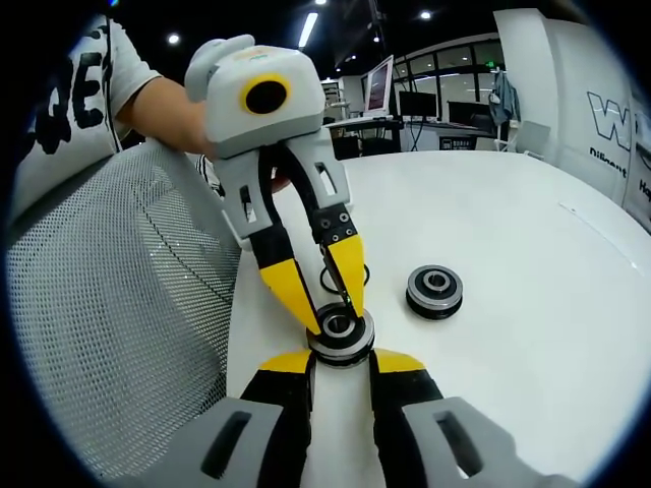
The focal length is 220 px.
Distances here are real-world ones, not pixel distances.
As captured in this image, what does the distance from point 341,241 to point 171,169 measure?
0.229m

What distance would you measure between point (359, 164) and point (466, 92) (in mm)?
3545

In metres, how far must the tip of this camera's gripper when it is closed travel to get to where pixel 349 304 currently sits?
0.028

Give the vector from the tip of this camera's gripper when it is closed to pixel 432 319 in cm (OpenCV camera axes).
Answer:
(6.5, -1.2, 1.0)

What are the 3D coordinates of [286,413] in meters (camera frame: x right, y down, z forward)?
(-0.017, 0.057, 0.057)

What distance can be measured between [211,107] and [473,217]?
297mm

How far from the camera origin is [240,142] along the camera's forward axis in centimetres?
9.9

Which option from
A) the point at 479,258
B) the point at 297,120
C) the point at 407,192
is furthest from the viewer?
the point at 407,192

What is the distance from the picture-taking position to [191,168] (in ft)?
0.751

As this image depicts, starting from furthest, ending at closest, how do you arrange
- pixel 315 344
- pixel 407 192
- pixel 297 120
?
pixel 407 192, pixel 315 344, pixel 297 120

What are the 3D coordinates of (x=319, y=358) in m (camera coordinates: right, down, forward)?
(-0.010, 0.067, 0.120)

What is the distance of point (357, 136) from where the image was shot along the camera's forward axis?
297.3 centimetres

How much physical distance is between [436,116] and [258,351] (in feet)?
9.703

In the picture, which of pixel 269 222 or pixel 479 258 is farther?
pixel 479 258

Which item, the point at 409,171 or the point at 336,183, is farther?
the point at 409,171

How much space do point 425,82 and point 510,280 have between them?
4574mm

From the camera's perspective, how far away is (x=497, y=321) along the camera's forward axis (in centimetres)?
11.9

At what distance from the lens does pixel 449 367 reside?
104 millimetres

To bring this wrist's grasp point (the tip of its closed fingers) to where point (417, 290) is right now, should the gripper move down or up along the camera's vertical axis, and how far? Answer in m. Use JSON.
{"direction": "up", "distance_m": 0.033}

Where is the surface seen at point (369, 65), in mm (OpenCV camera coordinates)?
(788, -4243, 3575)

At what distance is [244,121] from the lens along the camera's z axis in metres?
0.085

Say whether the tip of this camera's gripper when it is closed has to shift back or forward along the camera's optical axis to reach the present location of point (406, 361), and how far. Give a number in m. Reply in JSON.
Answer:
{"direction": "back", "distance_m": 0.035}

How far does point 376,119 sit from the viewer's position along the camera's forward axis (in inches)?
24.69

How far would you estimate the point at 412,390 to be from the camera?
0.223 feet

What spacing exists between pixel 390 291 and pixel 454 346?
6.8 cm

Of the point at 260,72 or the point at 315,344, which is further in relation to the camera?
the point at 315,344

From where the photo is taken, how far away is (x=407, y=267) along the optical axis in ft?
0.605
